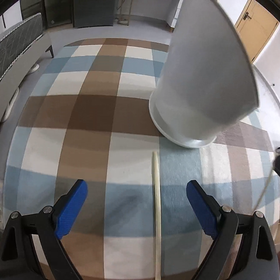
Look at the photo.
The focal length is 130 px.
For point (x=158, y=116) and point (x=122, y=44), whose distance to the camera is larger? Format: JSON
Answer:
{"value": "point (x=122, y=44)"}
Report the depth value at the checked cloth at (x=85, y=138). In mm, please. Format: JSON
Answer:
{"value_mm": 161}
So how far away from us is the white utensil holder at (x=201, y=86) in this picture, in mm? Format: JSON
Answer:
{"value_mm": 86}
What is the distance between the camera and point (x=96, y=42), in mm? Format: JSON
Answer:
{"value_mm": 276}
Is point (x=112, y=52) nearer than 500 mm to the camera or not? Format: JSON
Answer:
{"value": true}
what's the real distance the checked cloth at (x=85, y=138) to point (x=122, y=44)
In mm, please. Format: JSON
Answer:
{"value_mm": 279}
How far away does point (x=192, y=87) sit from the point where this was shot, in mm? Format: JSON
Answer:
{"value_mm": 93}
